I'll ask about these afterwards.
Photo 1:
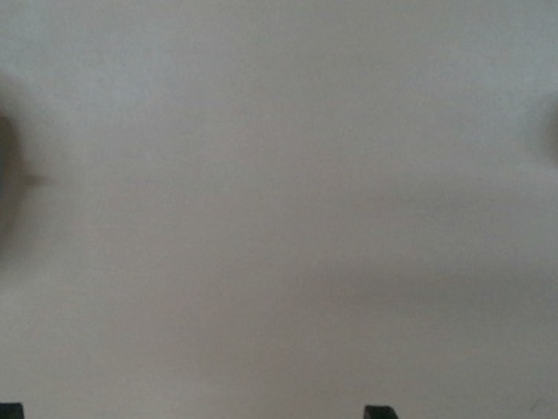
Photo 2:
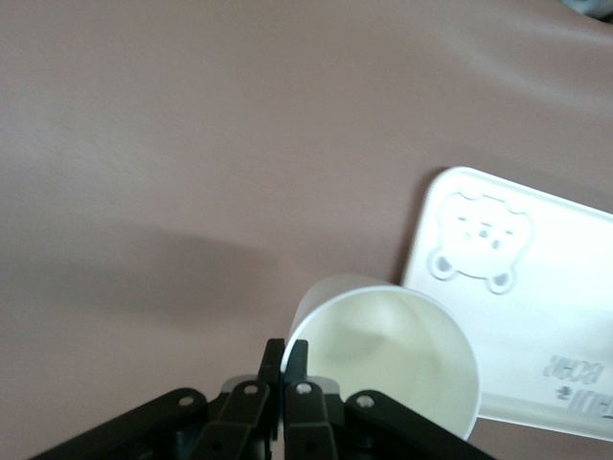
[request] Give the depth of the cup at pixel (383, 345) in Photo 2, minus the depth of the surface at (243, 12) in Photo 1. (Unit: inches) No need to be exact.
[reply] -15 inches
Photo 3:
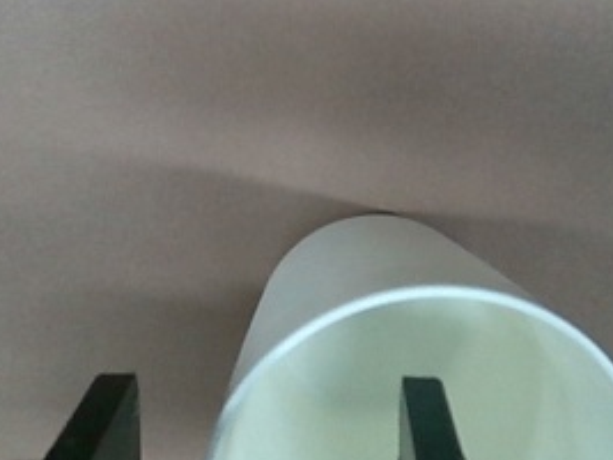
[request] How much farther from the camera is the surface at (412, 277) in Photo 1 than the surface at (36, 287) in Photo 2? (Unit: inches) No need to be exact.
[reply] 13 inches
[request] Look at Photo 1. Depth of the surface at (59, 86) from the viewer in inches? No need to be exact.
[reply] 23 inches
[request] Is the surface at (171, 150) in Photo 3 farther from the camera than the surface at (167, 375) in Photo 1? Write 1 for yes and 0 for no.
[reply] 0
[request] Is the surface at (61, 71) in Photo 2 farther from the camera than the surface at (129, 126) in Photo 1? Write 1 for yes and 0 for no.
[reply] 0
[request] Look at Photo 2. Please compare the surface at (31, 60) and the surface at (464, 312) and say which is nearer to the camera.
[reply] The surface at (31, 60)
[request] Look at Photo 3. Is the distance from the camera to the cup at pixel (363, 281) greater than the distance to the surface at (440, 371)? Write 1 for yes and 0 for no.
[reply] 0
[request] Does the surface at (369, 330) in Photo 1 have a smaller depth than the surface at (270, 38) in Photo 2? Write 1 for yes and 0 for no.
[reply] 0
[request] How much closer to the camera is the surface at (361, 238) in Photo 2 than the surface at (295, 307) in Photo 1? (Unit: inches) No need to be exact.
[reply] 11 inches
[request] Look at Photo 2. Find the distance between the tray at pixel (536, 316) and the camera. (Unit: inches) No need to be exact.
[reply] 14 inches
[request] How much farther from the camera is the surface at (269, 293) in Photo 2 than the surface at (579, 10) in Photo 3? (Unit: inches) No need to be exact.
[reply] 4 inches
